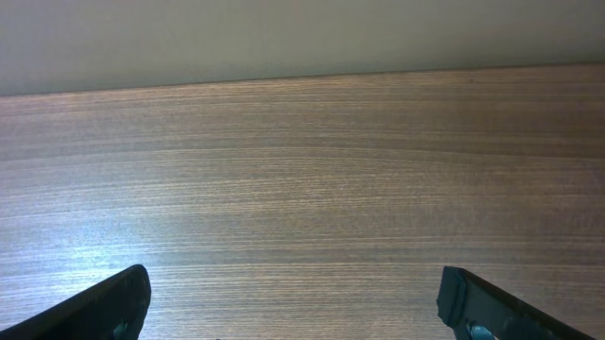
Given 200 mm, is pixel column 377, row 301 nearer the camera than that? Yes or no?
No
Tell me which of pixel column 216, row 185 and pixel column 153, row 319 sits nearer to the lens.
Pixel column 153, row 319
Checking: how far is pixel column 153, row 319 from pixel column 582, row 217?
Around 449 mm
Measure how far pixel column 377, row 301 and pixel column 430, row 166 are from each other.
Around 160 mm
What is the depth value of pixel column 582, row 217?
Around 319 mm
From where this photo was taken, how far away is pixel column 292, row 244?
Around 318 mm
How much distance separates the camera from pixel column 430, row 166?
Around 348 mm
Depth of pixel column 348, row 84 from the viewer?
Around 399 mm
